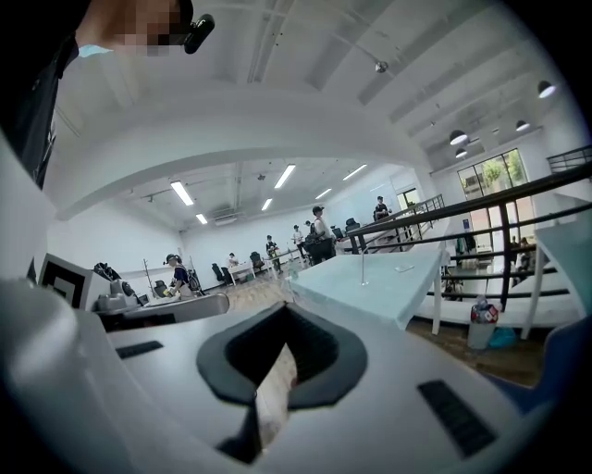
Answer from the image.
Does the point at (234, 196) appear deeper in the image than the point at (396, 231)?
yes

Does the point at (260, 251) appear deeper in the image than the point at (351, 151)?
yes

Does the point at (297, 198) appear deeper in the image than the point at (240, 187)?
yes

